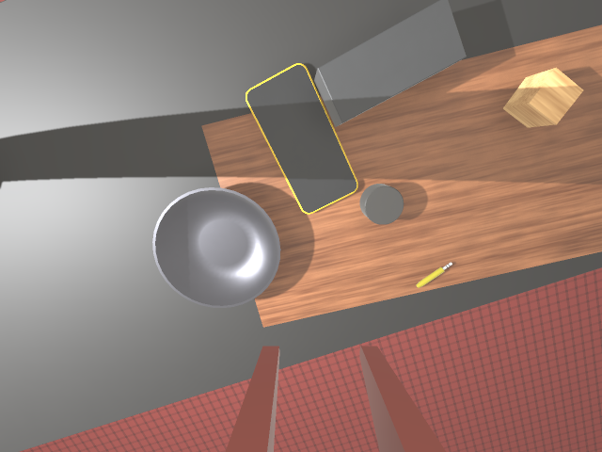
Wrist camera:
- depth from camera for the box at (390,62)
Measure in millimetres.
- 274 mm.
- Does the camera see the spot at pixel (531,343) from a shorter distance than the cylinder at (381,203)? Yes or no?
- No.
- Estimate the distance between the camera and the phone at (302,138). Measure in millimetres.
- 330 mm.
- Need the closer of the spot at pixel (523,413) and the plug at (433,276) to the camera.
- The plug at (433,276).
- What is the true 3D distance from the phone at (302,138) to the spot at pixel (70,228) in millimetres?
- 307 mm.
